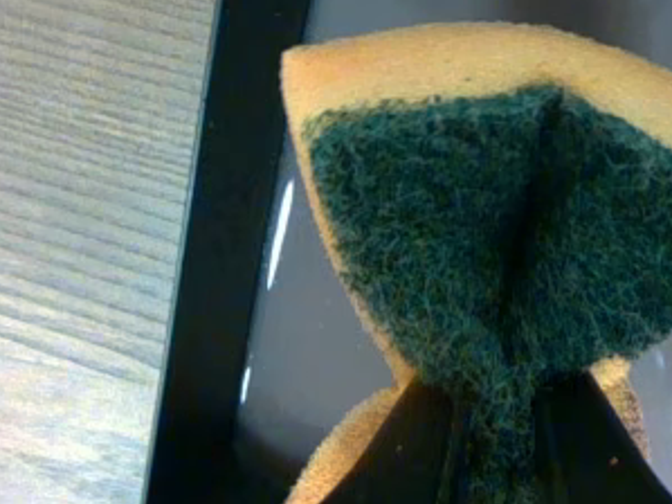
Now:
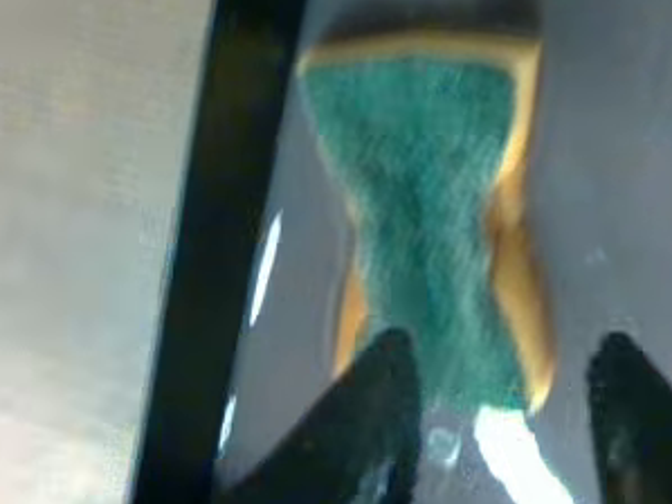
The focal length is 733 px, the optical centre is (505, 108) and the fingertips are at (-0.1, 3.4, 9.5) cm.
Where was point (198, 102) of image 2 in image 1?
[210, 70]
